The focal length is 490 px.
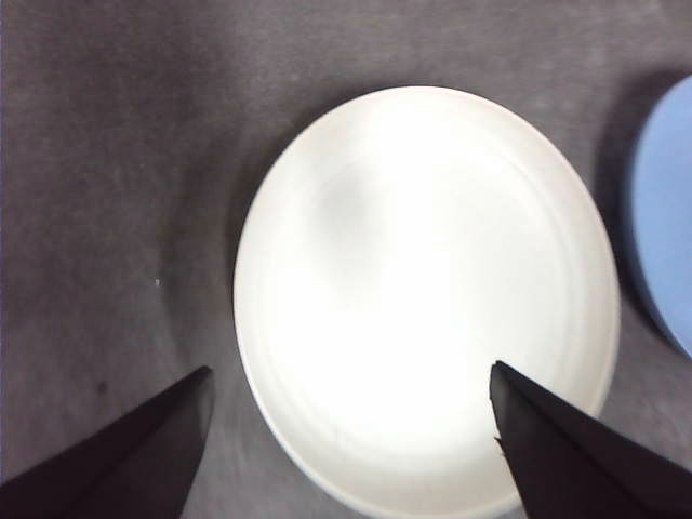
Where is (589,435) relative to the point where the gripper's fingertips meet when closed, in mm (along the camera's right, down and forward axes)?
(40, 1, -38)

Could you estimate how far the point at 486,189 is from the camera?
0.270 metres

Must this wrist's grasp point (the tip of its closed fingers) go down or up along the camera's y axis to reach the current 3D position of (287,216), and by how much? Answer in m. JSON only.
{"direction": "up", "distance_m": 0.050}

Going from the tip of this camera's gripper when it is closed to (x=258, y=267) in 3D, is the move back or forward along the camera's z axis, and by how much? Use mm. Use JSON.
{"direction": "forward", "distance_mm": 92}

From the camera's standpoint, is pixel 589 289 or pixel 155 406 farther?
pixel 589 289

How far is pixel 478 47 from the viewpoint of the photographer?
28.3 cm

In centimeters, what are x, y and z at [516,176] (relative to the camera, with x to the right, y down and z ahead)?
(9.0, -4.6, 27.4)

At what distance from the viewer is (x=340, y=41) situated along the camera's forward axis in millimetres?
256

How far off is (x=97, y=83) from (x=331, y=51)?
11.2cm

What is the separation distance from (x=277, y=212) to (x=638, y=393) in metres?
0.243

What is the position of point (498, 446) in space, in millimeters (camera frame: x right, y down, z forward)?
(74, 95, 252)

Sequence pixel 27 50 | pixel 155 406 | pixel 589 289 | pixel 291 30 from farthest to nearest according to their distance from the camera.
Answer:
1. pixel 589 289
2. pixel 291 30
3. pixel 27 50
4. pixel 155 406

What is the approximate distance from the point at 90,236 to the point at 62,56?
79 millimetres

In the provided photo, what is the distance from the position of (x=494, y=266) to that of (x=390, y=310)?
2.59 inches

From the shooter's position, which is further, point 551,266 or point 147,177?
point 551,266

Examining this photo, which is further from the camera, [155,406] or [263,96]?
[263,96]

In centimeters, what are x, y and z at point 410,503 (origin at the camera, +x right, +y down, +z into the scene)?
(2.6, 11.2, 22.7)

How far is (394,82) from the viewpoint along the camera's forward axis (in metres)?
0.264

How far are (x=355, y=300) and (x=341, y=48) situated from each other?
0.131 meters

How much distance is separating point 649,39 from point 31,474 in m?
0.397

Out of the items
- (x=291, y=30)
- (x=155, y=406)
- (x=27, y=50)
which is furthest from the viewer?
(x=291, y=30)

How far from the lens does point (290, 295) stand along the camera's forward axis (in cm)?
22.8

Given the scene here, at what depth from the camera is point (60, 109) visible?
0.211m

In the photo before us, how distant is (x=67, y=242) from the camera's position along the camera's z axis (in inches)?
8.18

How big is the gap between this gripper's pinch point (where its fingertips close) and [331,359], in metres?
0.112

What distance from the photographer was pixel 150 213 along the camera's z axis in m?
0.219

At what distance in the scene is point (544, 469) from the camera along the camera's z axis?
94 millimetres
